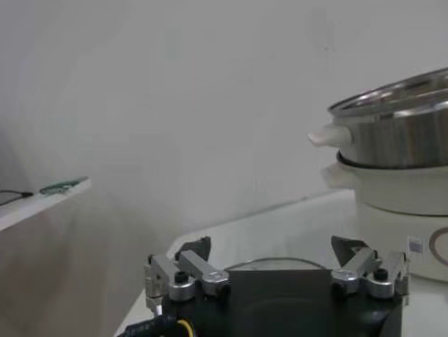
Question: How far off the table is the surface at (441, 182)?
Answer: 13.0 cm.

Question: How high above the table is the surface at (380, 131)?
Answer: 18.9 cm.

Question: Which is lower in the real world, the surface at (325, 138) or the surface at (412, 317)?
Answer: The surface at (412, 317).

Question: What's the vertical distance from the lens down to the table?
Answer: 26.0 cm.

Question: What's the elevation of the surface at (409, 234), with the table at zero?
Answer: 6.6 cm.

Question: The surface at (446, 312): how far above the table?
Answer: 0.0 cm.

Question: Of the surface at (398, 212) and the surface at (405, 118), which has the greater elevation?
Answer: The surface at (405, 118).

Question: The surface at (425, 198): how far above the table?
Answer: 11.1 cm.

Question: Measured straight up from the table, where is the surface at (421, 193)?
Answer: 11.7 cm.

